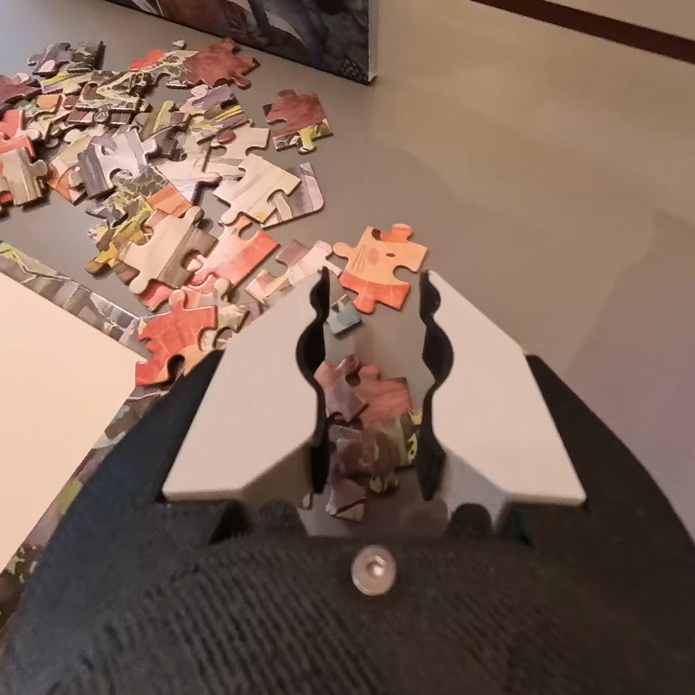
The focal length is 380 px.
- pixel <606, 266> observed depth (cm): 16.0
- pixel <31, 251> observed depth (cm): 19.7
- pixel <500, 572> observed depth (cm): 5.2
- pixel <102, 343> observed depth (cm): 17.8
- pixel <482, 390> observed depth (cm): 8.2
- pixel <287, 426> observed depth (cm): 7.7
